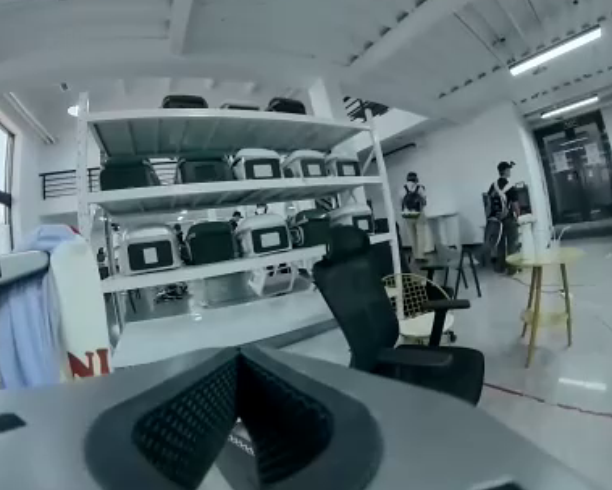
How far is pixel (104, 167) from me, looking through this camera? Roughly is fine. 0.94m from the camera.
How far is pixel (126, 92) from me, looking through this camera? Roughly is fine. 4.19m from the camera.
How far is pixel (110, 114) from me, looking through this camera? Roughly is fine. 0.84m from the camera.
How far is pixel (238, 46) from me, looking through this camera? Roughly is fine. 1.78m from the camera.
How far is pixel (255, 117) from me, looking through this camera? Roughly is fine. 1.31m from the camera.
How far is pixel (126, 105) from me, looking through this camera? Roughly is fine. 4.41m from the camera.
